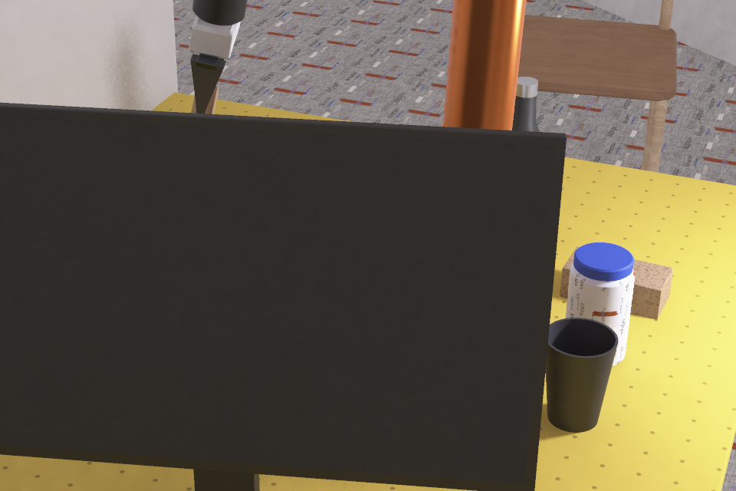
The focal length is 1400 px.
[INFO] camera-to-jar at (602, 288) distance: 1.58 m.
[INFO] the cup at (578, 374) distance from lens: 1.48 m.
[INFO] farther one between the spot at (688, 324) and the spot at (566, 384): The spot at (688, 324).
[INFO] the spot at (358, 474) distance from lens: 1.23 m.
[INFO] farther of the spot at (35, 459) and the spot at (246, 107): The spot at (246, 107).
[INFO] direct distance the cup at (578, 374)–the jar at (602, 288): 0.14 m.
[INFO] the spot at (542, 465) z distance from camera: 1.48 m.
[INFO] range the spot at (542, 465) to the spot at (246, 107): 1.01 m.
